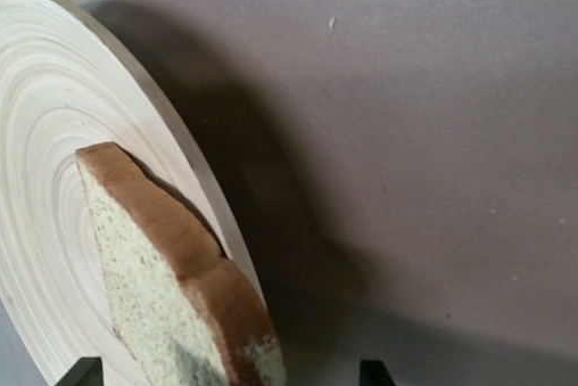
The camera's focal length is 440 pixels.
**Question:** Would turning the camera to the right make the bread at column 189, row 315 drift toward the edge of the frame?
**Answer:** Yes.

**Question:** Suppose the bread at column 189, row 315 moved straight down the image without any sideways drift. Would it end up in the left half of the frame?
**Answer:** Yes.

